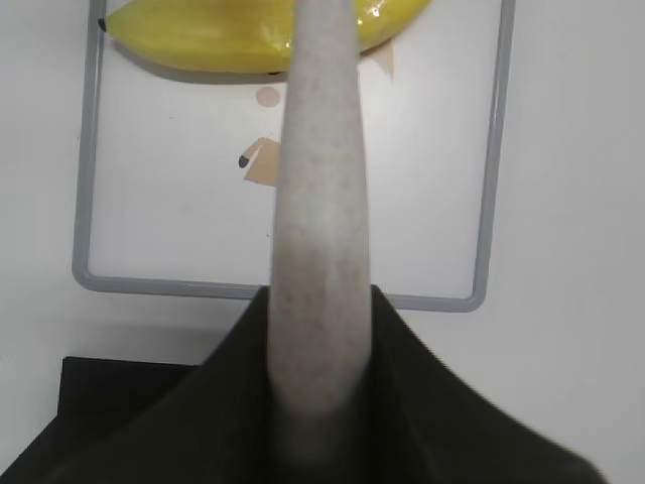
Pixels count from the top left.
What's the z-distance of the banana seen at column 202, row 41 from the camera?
Around 231 mm.
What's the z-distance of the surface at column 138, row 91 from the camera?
Around 257 mm.
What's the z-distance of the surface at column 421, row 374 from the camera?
Around 80 mm.
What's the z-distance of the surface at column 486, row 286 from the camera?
Around 281 mm.
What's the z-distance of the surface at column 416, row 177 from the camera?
Around 273 mm.
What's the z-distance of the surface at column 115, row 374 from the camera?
Around 265 mm.
